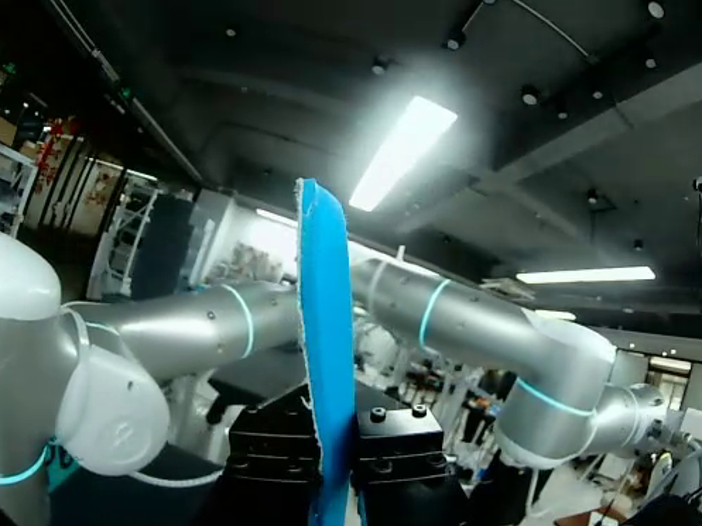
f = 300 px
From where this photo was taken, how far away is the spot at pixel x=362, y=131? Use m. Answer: It's 2.661 m away.
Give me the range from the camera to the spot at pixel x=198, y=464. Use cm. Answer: Looks like 54.6 cm.
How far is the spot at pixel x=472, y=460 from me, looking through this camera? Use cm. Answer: Roughly 168.5 cm from the viewpoint.
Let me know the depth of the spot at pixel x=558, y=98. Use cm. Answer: Depth: 142.6 cm.
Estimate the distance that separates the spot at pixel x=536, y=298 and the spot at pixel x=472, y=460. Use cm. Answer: I'd say 377.1 cm.
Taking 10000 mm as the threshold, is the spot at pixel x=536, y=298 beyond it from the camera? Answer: No.
